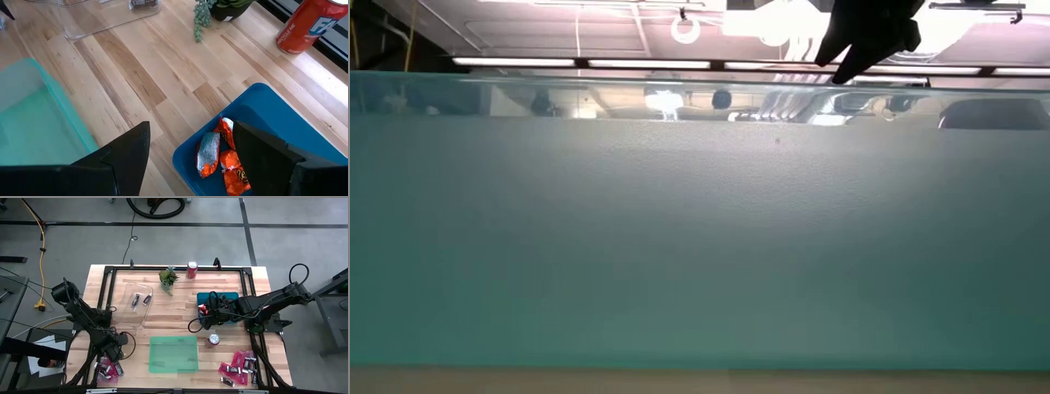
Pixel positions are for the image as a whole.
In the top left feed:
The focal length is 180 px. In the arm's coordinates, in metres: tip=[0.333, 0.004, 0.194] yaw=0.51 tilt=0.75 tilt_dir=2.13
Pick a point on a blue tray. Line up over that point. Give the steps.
Blue tray: at (282, 103)
Spot straight below the gripper: (189, 154)
Offset right in the image ≈ 0.142 m
Offset up in the image ≈ 0.069 m
Image right, in the arm's axes = (cos(yaw), sin(yaw)) = (cos(0.51), sin(0.51)) = (0.873, 0.488)
Image up, in the arm's axes = (-sin(yaw), cos(yaw)) = (-0.488, 0.873)
Move = offset right × image right + offset up × image up = 0.142 × (0.873, 0.488) + 0.069 × (-0.488, 0.873) = (0.090, 0.130) m
Target = tip + move = (0.333, 0.004) + (0.090, 0.130) = (0.423, 0.134) m
Length of the move = √(0.090² + 0.130²) = 0.158 m
Already lined up (within 0.02 m)? 0.158 ≥ 0.02, so no
